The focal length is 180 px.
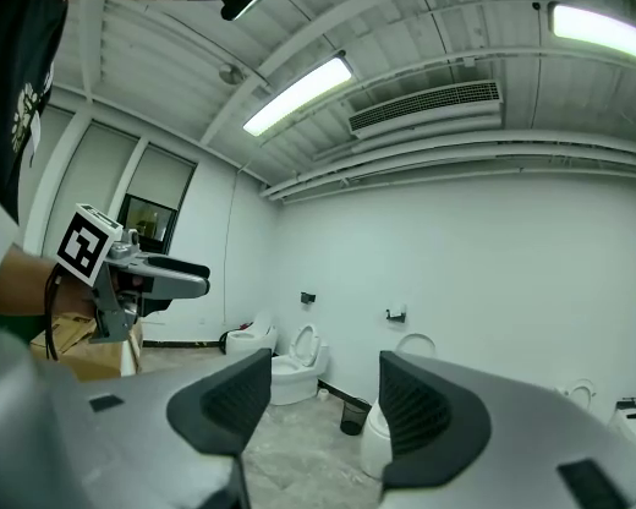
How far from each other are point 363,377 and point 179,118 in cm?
383.7

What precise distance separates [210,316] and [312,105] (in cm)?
293.7

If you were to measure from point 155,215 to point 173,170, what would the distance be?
69.7 centimetres

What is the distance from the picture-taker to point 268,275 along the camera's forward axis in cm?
316.6

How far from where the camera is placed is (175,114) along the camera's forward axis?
5.535ft

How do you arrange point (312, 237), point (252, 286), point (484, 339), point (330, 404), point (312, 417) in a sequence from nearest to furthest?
point (484, 339) < point (312, 417) < point (330, 404) < point (312, 237) < point (252, 286)

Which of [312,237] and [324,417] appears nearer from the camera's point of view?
[324,417]

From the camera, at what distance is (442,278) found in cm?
149.9

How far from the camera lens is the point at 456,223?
151.7 centimetres

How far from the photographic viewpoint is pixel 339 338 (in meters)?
2.013

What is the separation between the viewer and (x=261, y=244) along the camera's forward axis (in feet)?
10.291

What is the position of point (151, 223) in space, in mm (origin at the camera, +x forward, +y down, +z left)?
(2030, -450, 2292)

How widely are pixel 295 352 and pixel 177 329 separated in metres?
1.716

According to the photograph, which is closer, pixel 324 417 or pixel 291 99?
pixel 291 99

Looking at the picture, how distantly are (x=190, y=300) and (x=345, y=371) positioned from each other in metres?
2.249

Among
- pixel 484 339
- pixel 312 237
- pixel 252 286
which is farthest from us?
pixel 252 286

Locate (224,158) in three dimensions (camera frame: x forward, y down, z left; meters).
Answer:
(2.365, -1.401, 1.352)

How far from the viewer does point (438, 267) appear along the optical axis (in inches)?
60.85

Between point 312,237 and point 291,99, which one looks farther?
point 312,237

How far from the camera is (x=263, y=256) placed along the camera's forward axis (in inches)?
124.50

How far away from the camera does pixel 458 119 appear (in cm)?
112.8

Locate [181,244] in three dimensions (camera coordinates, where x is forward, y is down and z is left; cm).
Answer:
(217.8, -15.4, 184.1)

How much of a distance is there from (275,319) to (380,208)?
7.256 ft
